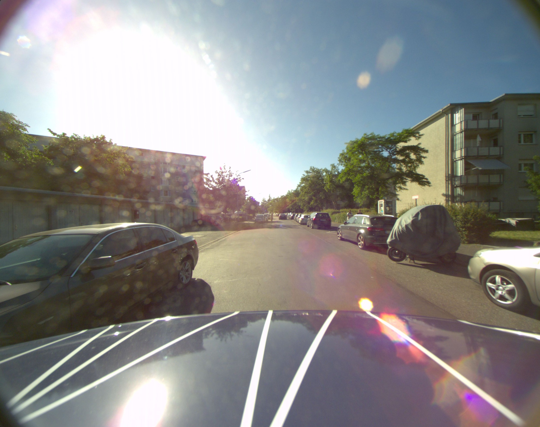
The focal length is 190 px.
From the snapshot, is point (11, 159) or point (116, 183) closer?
point (11, 159)

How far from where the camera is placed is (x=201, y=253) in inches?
332

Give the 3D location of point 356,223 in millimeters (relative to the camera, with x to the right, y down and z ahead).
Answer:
(3889, 358, 8646)

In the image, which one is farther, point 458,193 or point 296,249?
point 458,193

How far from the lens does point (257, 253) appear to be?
7.93m

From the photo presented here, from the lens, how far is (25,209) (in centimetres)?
900

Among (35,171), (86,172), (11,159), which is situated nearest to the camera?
(11,159)

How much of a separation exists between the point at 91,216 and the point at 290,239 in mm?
12850

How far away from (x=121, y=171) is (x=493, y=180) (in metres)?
39.9

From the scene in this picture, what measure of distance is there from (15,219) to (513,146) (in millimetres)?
36937

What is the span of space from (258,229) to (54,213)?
1434 centimetres

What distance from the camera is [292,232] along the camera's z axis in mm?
16138

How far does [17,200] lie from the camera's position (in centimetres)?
865

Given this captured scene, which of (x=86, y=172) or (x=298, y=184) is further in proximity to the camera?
(x=298, y=184)

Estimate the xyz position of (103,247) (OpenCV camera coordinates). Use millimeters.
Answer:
(-2231, 417, 2517)

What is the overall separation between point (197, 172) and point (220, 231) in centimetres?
3117

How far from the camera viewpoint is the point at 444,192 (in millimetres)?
20595

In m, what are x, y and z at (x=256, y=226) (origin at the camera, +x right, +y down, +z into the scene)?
(-1.85, 1.38, 24.99)

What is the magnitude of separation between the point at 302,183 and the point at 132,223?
63.9 meters

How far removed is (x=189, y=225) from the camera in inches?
1010

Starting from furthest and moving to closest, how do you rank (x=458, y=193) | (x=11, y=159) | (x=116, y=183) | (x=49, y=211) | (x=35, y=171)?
(x=116, y=183)
(x=458, y=193)
(x=35, y=171)
(x=11, y=159)
(x=49, y=211)

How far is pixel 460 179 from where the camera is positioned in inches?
746

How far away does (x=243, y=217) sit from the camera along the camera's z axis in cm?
3791
